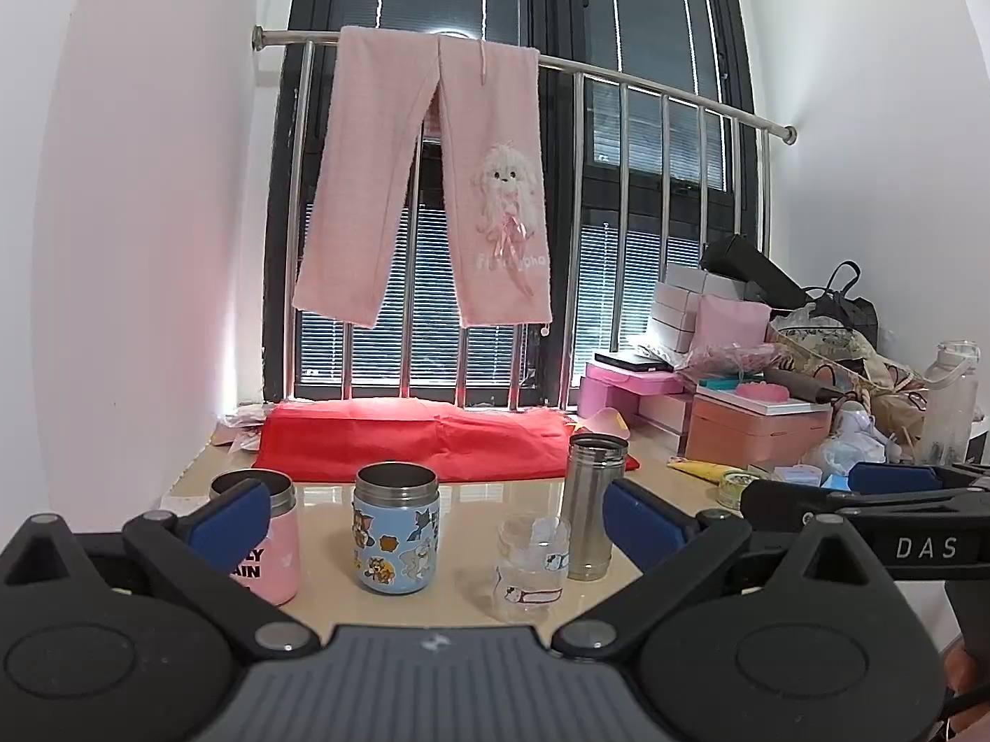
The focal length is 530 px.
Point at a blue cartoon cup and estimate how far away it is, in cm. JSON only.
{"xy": [397, 536], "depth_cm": 44.6}
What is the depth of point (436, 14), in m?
1.183
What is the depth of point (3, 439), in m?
0.275
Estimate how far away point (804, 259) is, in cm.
122.3
